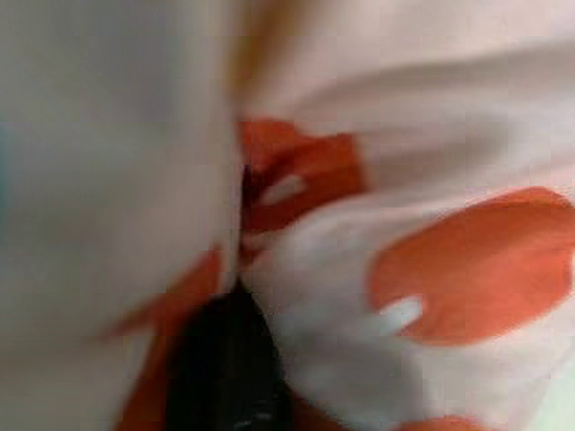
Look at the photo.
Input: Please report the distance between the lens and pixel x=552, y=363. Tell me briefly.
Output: Looks like 7.4 cm.
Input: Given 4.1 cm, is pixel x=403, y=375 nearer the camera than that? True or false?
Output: False.
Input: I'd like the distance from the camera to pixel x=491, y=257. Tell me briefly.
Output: 6.7 cm.
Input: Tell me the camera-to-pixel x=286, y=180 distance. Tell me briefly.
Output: That's 7.1 cm.
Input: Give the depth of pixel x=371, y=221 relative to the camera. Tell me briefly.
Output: About 6.9 cm.
